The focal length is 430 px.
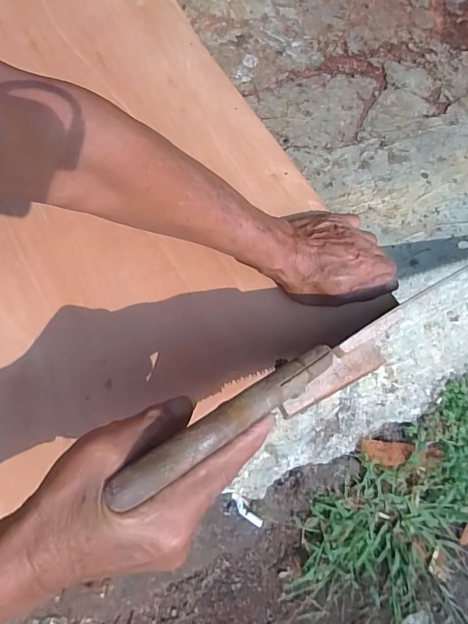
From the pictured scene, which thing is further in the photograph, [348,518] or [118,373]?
[348,518]

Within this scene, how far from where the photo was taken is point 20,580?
258 mm

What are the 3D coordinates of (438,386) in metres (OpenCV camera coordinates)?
(0.260, 0.085, 0.570)

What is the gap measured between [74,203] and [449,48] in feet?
2.447

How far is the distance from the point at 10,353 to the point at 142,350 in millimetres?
127

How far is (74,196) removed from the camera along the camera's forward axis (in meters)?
0.282

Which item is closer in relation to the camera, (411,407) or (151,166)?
(151,166)

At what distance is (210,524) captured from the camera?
547mm

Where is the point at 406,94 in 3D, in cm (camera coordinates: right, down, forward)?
(28.1, -35.6, 63.3)

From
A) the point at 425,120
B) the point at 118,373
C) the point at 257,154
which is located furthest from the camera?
the point at 425,120

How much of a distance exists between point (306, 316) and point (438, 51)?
0.589 metres

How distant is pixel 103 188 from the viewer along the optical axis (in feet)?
0.928

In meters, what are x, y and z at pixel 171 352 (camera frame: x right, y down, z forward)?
(-0.062, 0.033, 0.443)

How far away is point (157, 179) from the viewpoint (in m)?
0.289

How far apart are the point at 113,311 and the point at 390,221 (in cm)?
37.1

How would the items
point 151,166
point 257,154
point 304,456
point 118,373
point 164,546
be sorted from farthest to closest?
point 304,456, point 257,154, point 118,373, point 151,166, point 164,546

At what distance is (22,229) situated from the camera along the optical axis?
47.3 centimetres

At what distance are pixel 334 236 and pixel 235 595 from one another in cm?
41.3

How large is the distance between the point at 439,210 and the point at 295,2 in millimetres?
482

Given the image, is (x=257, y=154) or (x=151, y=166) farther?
(x=257, y=154)

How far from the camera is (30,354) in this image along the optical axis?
44.1cm

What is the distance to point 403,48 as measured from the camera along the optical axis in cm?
67.3

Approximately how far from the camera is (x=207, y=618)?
1.795ft
